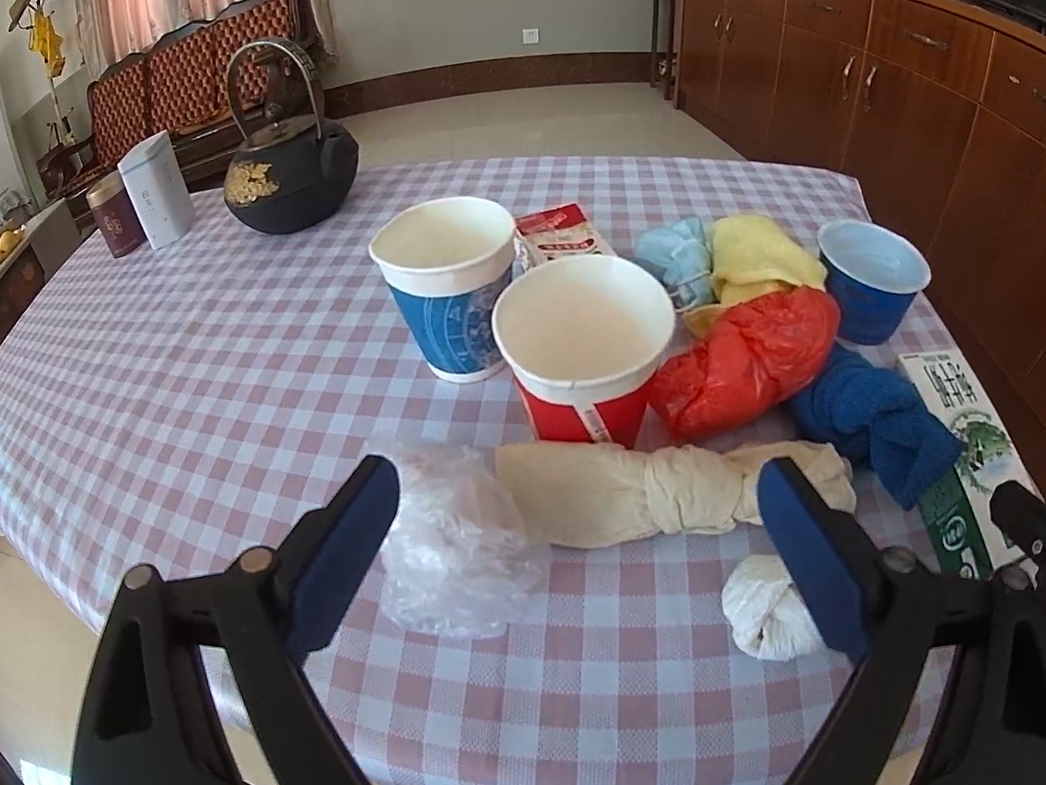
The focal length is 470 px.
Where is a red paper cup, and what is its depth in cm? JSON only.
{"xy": [587, 352], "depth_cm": 16.6}
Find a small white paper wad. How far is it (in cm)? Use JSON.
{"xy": [765, 603], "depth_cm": 14.0}
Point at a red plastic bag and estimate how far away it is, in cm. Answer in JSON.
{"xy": [750, 367], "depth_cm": 19.4}
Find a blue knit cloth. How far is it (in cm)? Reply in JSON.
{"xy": [873, 422], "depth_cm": 16.9}
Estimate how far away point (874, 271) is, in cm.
28.5
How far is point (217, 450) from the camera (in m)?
0.22
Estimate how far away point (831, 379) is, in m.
0.19
